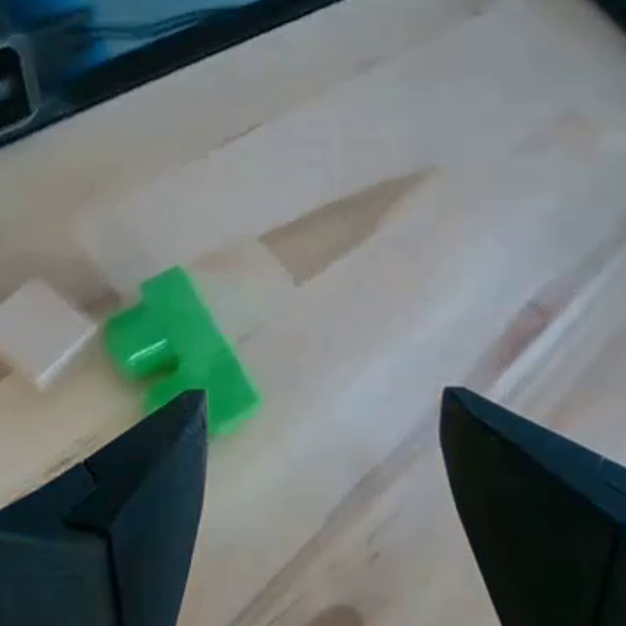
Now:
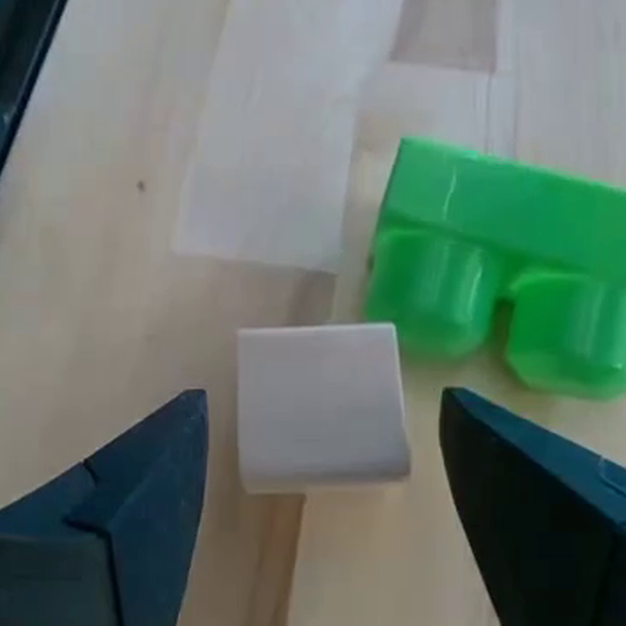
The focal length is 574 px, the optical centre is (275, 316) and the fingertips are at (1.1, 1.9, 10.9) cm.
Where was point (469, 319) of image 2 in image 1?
[132, 363]
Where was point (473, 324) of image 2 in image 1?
[133, 366]
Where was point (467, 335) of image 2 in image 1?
[128, 368]
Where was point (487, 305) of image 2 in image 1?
[152, 363]
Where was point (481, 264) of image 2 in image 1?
[162, 346]
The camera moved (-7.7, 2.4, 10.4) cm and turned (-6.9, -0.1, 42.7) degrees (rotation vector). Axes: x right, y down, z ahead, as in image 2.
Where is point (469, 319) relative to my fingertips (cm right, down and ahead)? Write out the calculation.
Same point in image 1: (132, 363)
Lens distortion: small
Without the rotation = (132, 363) rotated by (6.9, 0.1, -42.7) degrees = (179, 383)
Disparity in x = 179 - 469 = -290 px
Pixels from centre = 179 - 275 = -96 px
Depth = (focal length × move right - pixels from centre × move ahead) / disparity = (574 × (-7.7) - (-96) × 10.4) / (-290) = (-4419.8 - (-998.4)) / (-290) = -3421.4 / (-290) = 11.8 cm
Right of the camera = (x - centre x) × depth / focal length = (469 - 275) × 11.8 / 574 = 4.0 cm
Down from the camera = (y - centre y) × depth / focal length = (319 - 316) × 11.8 / 574 = 0.1 cm
From the fingertips = (right, down, depth) - fingertips = (4.0, 0.1, 11.8) - (1.1, 1.9, 10.9) = (2.9, -1.8, 0.9) cm
Between the fingers? maybe
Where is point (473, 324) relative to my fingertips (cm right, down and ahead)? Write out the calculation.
Same point in image 1: (133, 366)
Lens distortion: small
Without the rotation = (133, 366) rotated by (6.9, 0.1, -42.7) degrees = (182, 384)
Disparity in x = 182 - 473 = -291 px
Pixels from centre = 182 - 275 = -93 px
Depth = (focal length × move right - pixels from centre × move ahead) / disparity = (574 × (-7.7) - (-93) × 10.4) / (-291) = (-4419.8 - (-967.2)) / (-291) = -3452.6 / (-291) = 11.9 cm
Right of the camera = (x - centre x) × depth / focal length = (473 - 275) × 11.9 / 574 = 4.1 cm
Down from the camera = (y - centre y) × depth / focal length = (324 - 316) × 11.9 / 574 = 0.2 cm
From the fingertips = (right, down, depth) - fingertips = (4.1, 0.2, 11.9) - (1.1, 1.9, 10.9) = (3.0, -1.7, 1.0) cm
Between the fingers? no
